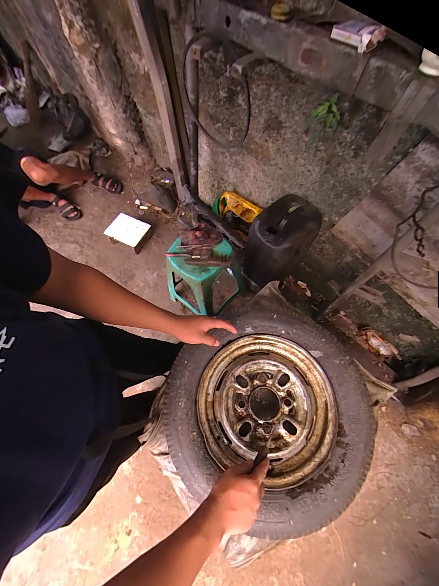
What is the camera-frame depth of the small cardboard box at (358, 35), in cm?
46.8
